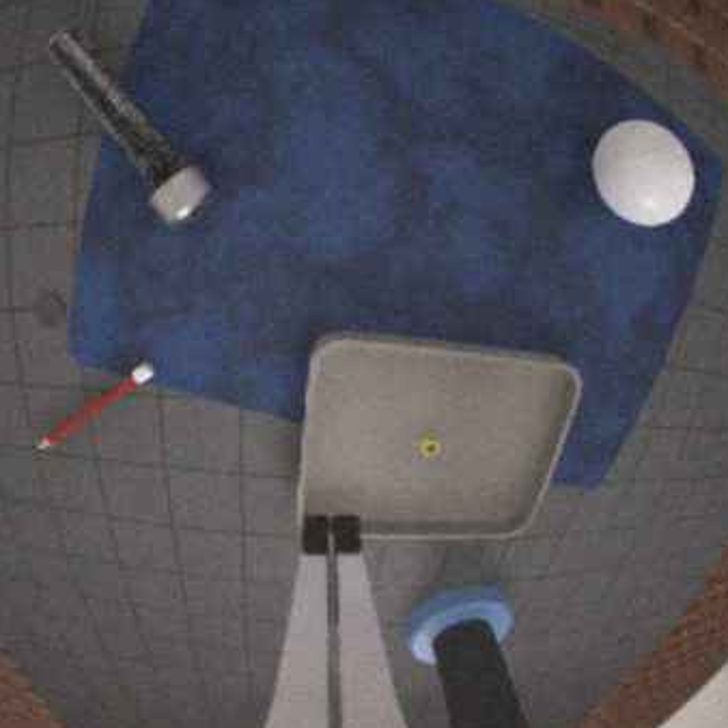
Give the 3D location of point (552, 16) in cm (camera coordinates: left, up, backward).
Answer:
(-11.2, 19.8, -17.7)

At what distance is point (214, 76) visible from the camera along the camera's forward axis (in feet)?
0.568

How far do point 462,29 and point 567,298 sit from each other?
161 millimetres

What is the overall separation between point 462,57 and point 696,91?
180 millimetres

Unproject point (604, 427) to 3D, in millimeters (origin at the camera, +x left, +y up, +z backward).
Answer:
(-168, -41, -270)

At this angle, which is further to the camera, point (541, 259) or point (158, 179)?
point (541, 259)

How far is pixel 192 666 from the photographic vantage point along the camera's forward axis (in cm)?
31.6

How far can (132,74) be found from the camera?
165 mm

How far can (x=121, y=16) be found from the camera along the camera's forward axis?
151 mm

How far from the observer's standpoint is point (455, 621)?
0.961 feet

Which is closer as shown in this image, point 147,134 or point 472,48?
point 147,134

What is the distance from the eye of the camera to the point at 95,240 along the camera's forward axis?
0.191m

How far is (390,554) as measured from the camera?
11.19 inches

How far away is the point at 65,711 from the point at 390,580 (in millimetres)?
529

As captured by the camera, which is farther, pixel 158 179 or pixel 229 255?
pixel 229 255

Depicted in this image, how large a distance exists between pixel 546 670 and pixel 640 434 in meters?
0.321

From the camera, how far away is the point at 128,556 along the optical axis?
262 mm
